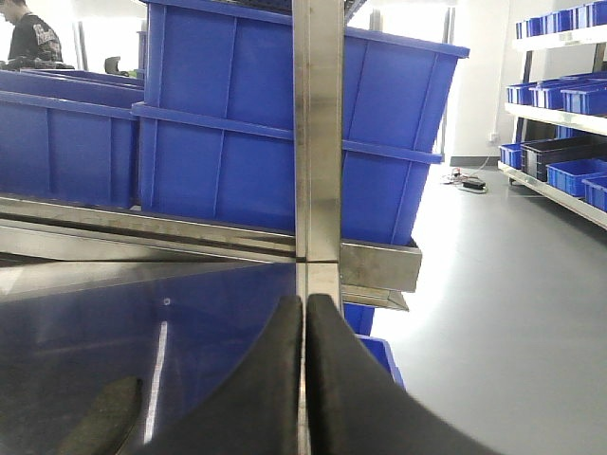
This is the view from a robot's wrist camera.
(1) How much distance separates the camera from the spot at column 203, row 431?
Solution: 2.5 inches
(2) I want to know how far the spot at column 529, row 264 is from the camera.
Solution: 107.7 inches
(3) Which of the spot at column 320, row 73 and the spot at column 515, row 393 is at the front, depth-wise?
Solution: The spot at column 320, row 73
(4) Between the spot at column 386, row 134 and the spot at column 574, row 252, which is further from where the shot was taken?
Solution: The spot at column 574, row 252
